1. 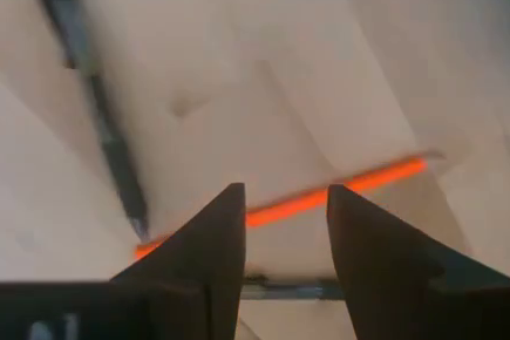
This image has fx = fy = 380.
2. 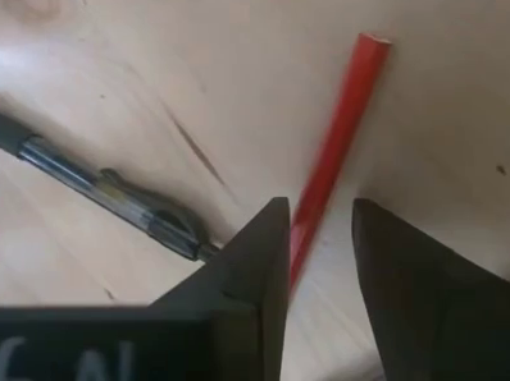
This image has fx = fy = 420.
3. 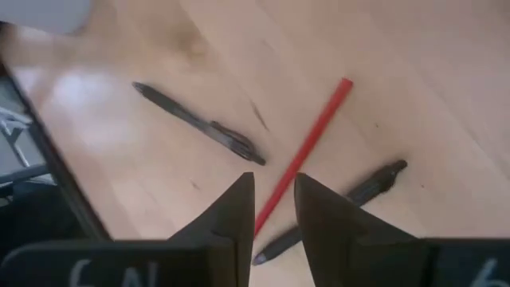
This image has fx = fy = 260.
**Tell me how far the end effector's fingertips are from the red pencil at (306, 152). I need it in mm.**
Approximately 82 millimeters

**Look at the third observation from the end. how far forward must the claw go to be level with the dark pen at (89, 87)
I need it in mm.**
Approximately 62 millimeters

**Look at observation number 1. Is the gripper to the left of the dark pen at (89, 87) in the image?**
No

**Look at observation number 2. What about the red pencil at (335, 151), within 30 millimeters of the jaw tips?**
Yes

